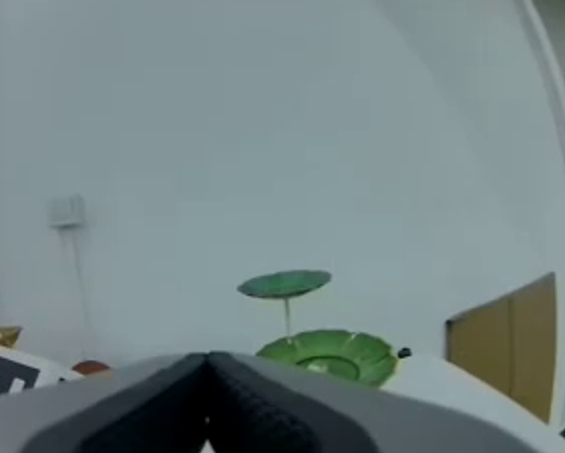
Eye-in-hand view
[request] I want to know how far point (214, 333) is from the camera. In cm, please.
[reply] 79.0
[request] camera to point (105, 45) distance pls
In cm, please.
[reply] 69.3
[request] Work out how far point (298, 254) is from the camera's viewpoint. In cm, please.
[reply] 84.1
